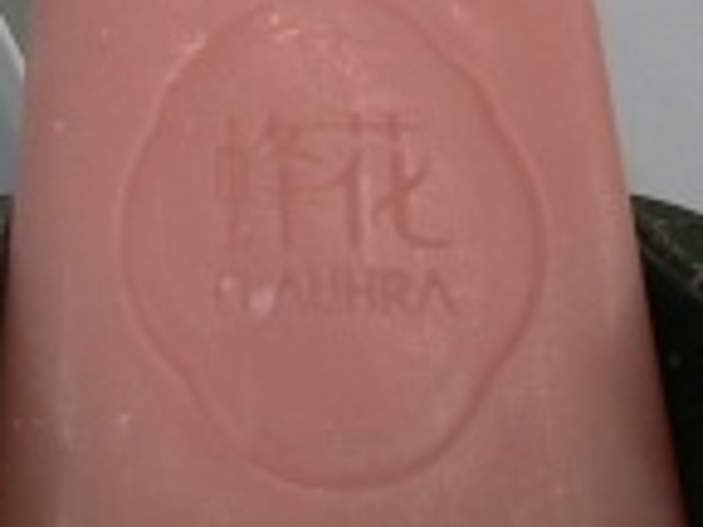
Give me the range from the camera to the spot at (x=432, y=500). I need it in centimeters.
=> 7.3 cm from the camera.
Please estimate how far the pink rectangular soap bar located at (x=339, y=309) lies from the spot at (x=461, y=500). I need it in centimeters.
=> roughly 1.5 cm
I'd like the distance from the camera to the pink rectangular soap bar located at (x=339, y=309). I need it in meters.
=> Roughly 0.076 m.
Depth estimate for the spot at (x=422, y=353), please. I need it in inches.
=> The depth is 3.0 in.
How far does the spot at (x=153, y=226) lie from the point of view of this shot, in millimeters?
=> Maybe 77 mm.
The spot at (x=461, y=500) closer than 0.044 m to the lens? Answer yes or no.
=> No.
